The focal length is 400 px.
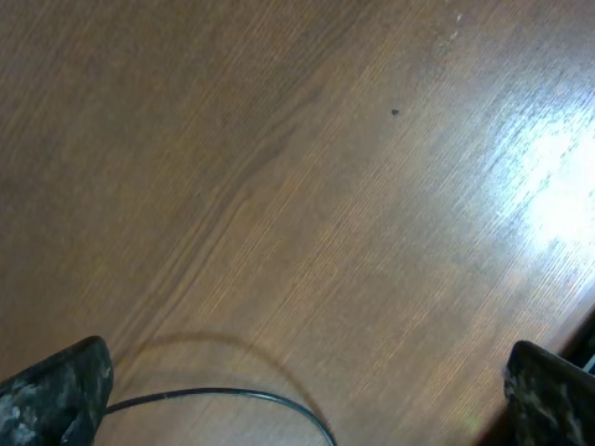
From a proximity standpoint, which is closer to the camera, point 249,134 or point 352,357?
point 249,134

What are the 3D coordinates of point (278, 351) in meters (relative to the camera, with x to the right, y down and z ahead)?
(-0.016, 0.112, 0.351)

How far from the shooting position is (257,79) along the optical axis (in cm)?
31.1

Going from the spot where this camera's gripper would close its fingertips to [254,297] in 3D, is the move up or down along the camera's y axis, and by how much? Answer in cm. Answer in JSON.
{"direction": "down", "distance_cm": 2.9}

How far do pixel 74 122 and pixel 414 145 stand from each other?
26.7cm

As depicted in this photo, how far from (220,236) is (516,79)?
0.27 m

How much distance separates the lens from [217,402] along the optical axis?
35.7 centimetres

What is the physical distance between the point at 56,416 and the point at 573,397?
9.6 cm

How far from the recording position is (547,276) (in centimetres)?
34.7

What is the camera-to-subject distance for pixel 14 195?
0.32m

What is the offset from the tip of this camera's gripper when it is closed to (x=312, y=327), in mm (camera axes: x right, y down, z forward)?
(11, 56, 253)

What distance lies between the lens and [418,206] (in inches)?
13.07

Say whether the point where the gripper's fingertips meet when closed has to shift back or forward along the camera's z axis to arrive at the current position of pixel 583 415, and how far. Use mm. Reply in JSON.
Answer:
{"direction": "back", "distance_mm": 27}

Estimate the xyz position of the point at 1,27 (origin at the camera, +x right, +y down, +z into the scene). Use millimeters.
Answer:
(-218, -144, 299)

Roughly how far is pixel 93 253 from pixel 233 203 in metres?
0.12

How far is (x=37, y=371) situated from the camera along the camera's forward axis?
76 mm

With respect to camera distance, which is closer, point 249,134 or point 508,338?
point 249,134

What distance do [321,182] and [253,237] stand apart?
0.07 m

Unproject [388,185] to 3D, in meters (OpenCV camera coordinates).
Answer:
(0.075, -0.031, 0.328)

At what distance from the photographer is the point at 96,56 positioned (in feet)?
1.00

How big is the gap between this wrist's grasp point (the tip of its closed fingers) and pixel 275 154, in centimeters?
24.4

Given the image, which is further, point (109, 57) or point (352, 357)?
point (352, 357)

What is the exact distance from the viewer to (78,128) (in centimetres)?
31.3

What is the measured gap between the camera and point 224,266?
1.101ft

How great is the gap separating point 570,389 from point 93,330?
355 mm
